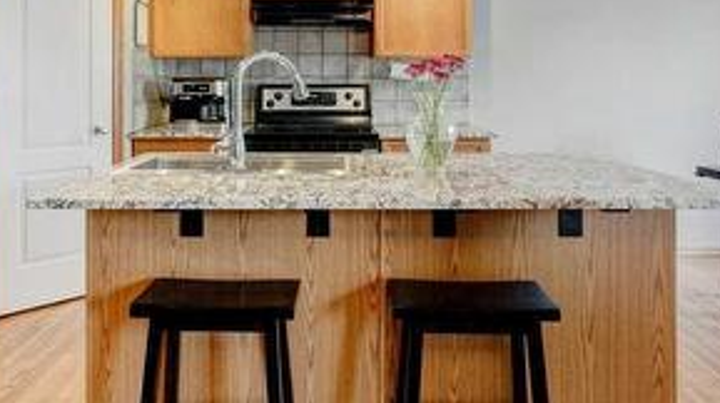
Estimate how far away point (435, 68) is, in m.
2.56
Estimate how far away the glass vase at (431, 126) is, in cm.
252.1
